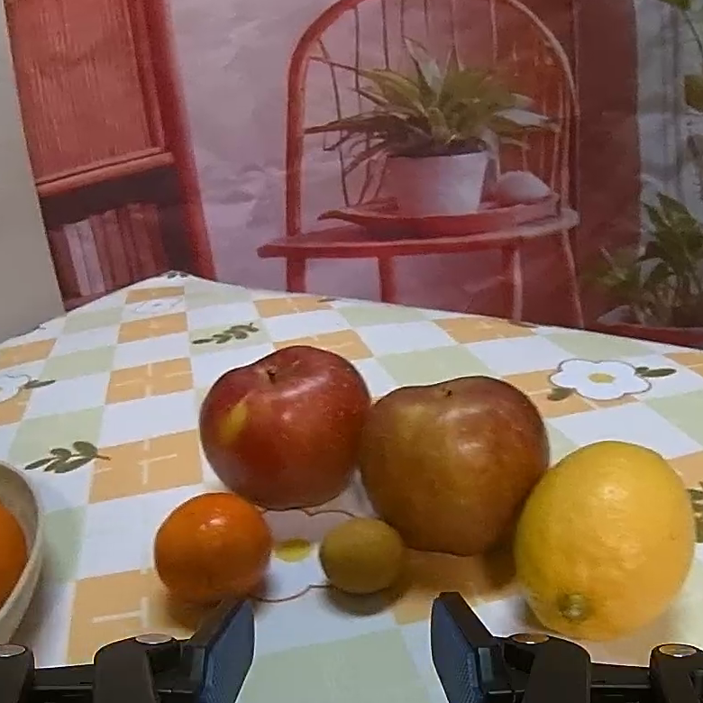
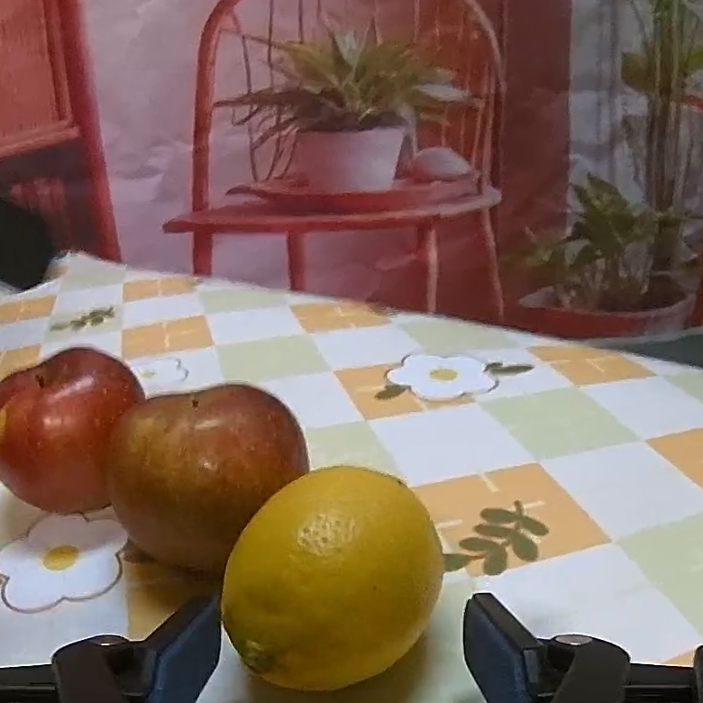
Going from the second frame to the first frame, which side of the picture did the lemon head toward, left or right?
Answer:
right
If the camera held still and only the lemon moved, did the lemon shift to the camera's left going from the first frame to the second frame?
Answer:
yes
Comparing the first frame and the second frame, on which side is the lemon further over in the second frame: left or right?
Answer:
left
